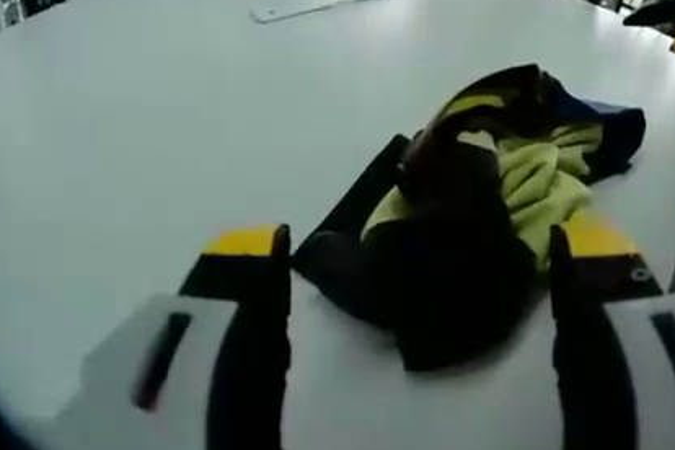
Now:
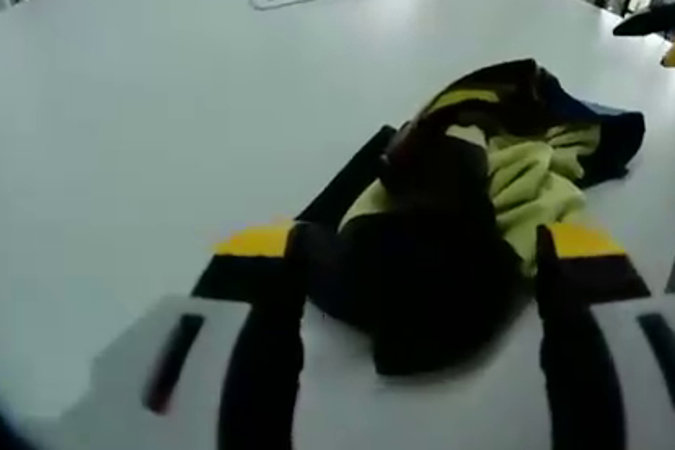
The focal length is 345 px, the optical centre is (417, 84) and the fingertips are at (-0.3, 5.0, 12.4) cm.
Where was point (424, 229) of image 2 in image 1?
[441, 232]
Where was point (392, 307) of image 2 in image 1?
[413, 306]
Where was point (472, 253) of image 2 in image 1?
[487, 254]
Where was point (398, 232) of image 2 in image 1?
[416, 237]
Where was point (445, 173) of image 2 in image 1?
[460, 179]
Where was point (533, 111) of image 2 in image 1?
[538, 113]
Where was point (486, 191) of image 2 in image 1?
[499, 192]
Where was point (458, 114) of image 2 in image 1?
[468, 121]
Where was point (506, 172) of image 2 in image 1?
[516, 173]
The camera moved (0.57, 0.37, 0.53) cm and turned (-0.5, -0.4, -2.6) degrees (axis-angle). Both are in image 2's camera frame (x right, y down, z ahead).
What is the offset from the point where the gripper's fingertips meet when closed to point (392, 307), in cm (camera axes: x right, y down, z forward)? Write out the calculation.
Match in image 1: (413, 306)
Lens distortion: too large to triangulate
Estimated depth ≈ 13.5 cm
Right of the camera ≈ -1.2 cm
Down from the camera ≈ 10.3 cm
From the fingertips = (right, down, depth) - fingertips = (-1.2, 10.3, 13.5) - (-0.3, 5.0, 12.4) = (-0.9, 5.3, 1.1) cm
If I closed now, would that point be between the fingertips? no
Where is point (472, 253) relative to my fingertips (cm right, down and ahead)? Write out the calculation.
Match in image 1: (487, 254)
Lens distortion: large, but it has little effect on this depth
Without the rotation = (487, 254) rotated by (0.5, 0.4, 2.6) degrees = (482, 254)
Disparity in x = 482 - 472 = 10 px
Pixels from centre = 482 - 417 = 65 px
Depth = (focal length * move right - pixels from centre * move ahead) / disparity = (345 * 0.57 - 65 * 0.53) / 10 = (196.65 - 34.45) / 10 = 162.2 / 10 = 16.2 cm
Right of the camera ≈ 2.8 cm
Down from the camera ≈ 8.7 cm
From the fingertips = (right, down, depth) - fingertips = (2.8, 8.7, 16.2) - (-0.3, 5.0, 12.4) = (3.1, 3.7, 3.8) cm
If I closed now, would that point be between the fingertips? no
